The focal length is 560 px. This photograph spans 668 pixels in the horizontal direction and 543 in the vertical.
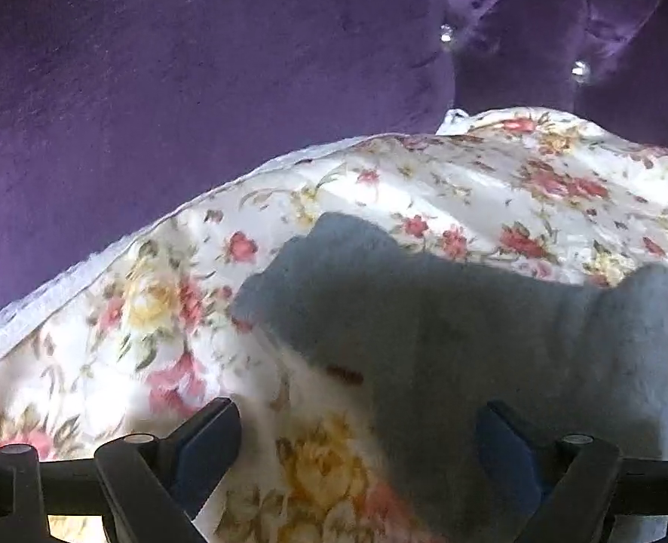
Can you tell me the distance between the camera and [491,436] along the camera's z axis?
0.407 ft

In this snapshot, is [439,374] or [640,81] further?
[640,81]

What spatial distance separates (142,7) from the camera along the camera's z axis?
19.4 cm

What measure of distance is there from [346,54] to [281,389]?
0.189m

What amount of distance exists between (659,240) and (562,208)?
0.057m

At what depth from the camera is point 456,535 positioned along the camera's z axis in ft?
0.433

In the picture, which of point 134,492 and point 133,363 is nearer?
point 134,492

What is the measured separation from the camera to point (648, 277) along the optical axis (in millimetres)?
152

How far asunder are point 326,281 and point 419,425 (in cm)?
6.0

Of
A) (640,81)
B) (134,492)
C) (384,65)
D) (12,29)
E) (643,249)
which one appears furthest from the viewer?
(640,81)

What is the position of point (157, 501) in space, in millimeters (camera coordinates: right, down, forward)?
(-27, 35, 78)

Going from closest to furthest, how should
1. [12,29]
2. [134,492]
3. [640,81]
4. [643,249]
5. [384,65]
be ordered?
[134,492] → [12,29] → [643,249] → [384,65] → [640,81]

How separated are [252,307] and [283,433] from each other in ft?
0.154

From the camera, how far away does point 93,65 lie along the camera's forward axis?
7.30 inches

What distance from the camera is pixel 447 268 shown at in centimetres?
19.9

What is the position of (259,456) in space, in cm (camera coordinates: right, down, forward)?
(-2.0, 4.9, 14.4)

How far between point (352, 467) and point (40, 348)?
0.104m

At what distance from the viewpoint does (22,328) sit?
165 millimetres

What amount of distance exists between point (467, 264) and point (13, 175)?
0.169 meters

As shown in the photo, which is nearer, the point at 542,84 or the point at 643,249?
the point at 643,249

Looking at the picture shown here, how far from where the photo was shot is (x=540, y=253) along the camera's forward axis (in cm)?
22.6

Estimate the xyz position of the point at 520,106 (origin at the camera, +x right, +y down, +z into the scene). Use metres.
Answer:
(0.129, -0.115, 0.364)

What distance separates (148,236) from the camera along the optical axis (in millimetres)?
200
